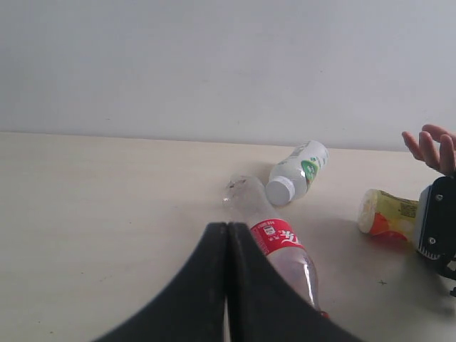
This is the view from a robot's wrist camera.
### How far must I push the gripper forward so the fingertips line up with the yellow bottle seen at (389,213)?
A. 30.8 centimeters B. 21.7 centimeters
A

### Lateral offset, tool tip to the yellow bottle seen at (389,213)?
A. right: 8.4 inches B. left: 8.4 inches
A

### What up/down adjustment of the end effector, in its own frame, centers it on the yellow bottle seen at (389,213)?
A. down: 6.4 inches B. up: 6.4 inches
A

